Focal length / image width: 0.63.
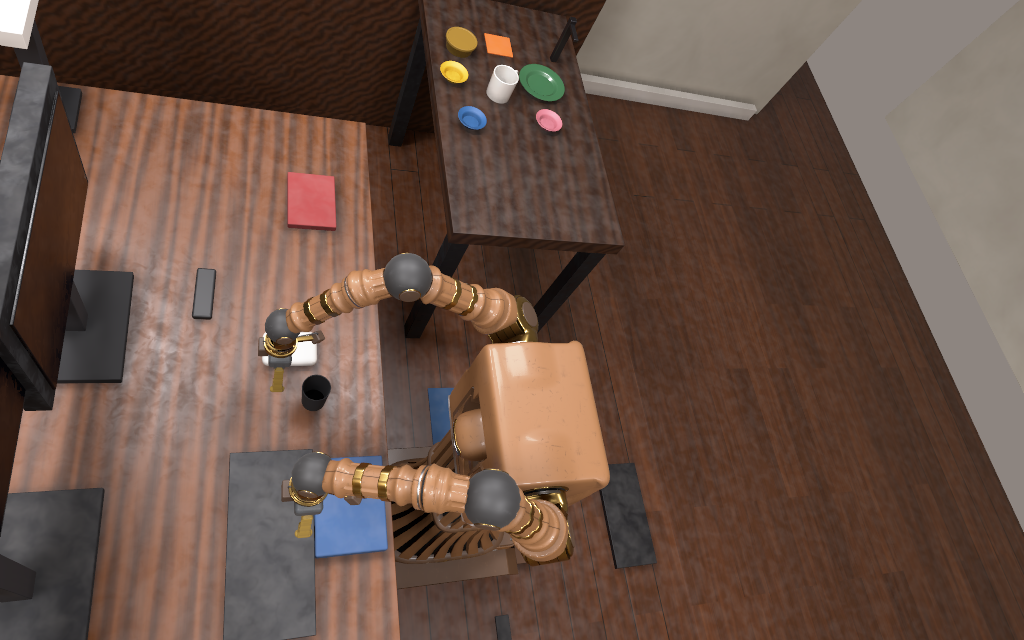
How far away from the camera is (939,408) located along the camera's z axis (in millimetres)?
3575

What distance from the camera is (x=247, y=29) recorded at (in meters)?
2.541

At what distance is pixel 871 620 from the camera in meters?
2.818

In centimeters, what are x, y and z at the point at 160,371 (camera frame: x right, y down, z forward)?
(-81.8, 12.0, 152.6)

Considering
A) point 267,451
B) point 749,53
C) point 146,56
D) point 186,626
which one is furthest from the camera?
point 749,53

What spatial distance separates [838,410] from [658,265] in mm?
1163

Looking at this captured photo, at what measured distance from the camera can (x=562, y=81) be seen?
2446 millimetres

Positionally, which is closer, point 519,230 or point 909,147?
point 519,230

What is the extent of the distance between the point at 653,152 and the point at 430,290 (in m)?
2.765

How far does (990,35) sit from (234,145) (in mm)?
4584

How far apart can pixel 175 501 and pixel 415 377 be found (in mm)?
1243

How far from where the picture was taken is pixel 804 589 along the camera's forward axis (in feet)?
9.098

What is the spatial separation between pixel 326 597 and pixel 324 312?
63.7 centimetres

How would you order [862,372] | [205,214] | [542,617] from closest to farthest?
[205,214], [542,617], [862,372]

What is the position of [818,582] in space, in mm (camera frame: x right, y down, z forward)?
(1314, 1125, 2812)

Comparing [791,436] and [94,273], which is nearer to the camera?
[94,273]

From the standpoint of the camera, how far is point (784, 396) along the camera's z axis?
3.226 m

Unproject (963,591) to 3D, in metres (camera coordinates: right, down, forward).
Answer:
(2.107, 1.267, 3.061)

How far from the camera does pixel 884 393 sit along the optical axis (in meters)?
3.479

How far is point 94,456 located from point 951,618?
3445 millimetres

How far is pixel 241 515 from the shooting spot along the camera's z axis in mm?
1428

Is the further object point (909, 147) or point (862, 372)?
point (909, 147)

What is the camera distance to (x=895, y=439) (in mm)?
3354
